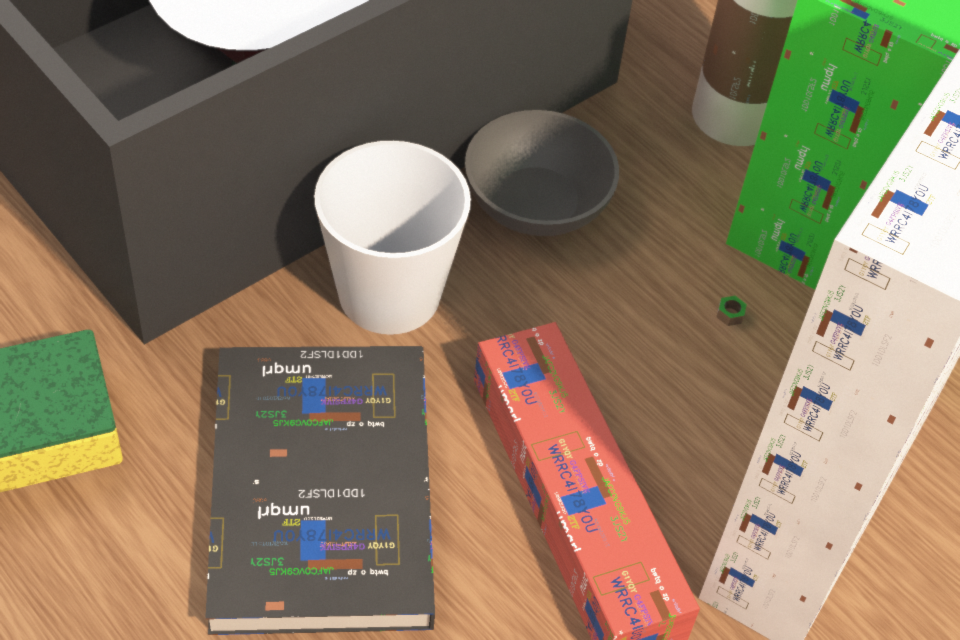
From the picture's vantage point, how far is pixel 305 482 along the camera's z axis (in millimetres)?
864

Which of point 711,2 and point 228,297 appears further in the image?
point 711,2

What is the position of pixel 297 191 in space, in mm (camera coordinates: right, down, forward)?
(-108, -76, 934)

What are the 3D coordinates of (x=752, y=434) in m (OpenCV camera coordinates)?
(0.160, 0.067, 0.926)

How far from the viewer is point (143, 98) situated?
1.053 metres

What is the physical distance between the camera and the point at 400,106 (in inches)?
37.20

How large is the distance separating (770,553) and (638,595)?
72 mm

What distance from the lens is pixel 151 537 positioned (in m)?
0.859

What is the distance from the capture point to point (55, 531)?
858mm

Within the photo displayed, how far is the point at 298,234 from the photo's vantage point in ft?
3.166

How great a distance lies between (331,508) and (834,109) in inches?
14.05

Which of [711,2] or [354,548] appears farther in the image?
[711,2]

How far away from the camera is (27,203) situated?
0.996m

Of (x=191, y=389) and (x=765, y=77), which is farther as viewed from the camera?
(x=765, y=77)

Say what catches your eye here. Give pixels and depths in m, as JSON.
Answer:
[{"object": "cup", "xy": [391, 218], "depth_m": 0.964}, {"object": "box", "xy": [582, 490], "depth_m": 0.849}]

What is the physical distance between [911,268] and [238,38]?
485 mm

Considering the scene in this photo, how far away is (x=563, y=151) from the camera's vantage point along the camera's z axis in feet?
3.399

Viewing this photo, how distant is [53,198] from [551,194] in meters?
0.312
